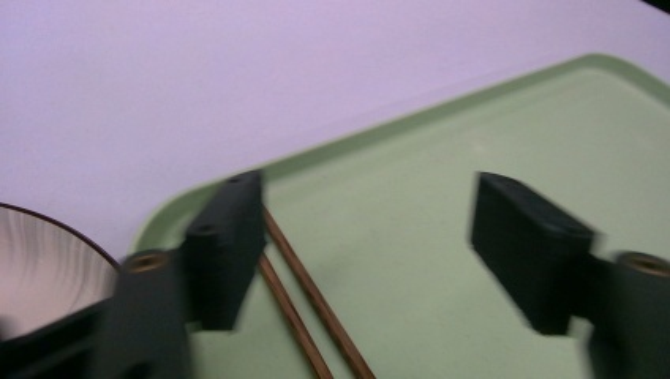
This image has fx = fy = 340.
Input: How much distance separates the camera from the spot at pixel x=297, y=130? Use inches. Roughly is fine.
Output: It's 8 inches away.
Input: Can you see the chopsticks?
Output: Yes.
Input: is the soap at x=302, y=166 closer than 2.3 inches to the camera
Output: The camera can't see the soap from here.
